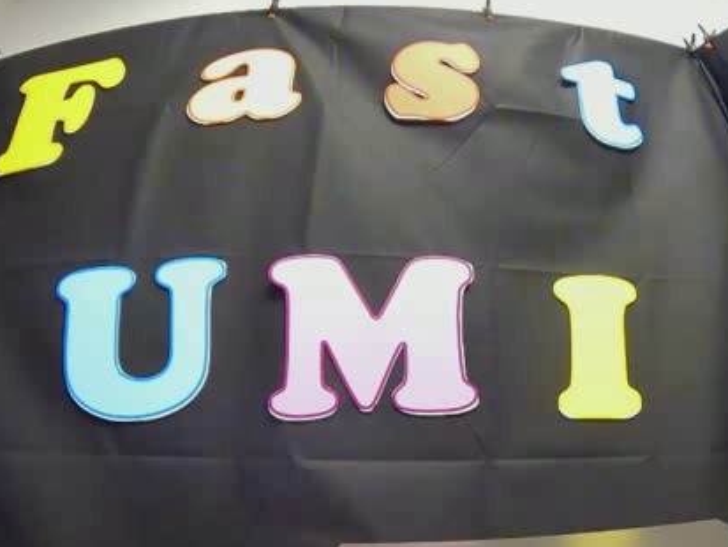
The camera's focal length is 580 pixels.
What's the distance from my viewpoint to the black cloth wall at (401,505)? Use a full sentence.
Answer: The black cloth wall at (401,505) appears at a camera distance of 84.2 centimetres.
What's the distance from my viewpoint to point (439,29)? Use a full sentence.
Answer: Point (439,29) appears at a camera distance of 122.8 centimetres.
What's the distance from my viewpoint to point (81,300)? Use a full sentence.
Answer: Point (81,300) appears at a camera distance of 97.2 centimetres.
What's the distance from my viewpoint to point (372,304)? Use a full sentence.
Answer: Point (372,304) appears at a camera distance of 97.6 centimetres.
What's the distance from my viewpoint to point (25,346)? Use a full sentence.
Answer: Point (25,346) appears at a camera distance of 93.6 centimetres.
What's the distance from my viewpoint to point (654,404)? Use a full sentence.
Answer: Point (654,404) appears at a camera distance of 88.4 centimetres.
